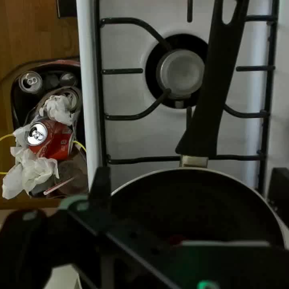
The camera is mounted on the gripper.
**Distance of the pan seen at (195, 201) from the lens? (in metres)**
0.389

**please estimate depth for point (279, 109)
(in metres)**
0.407

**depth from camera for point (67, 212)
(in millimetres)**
112

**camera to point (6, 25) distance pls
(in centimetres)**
126.0

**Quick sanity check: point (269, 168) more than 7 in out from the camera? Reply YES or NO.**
YES

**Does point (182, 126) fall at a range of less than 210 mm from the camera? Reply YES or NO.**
NO

